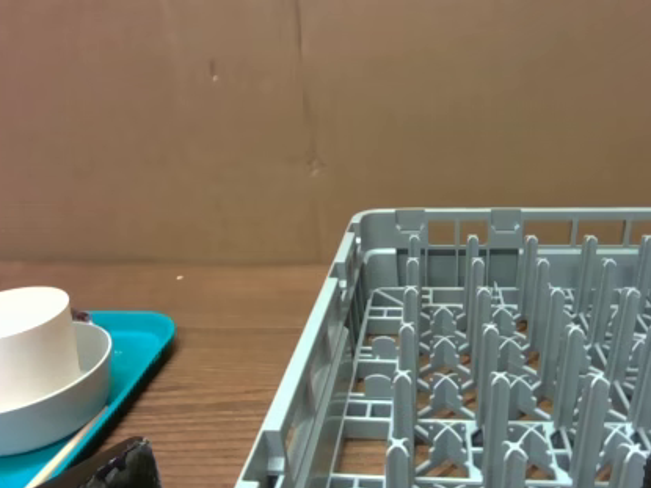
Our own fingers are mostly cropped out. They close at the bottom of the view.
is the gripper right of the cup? Yes.
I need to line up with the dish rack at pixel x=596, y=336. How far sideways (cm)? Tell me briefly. Probably 16.9 cm to the right.
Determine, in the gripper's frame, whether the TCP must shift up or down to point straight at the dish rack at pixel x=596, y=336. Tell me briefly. Go down.
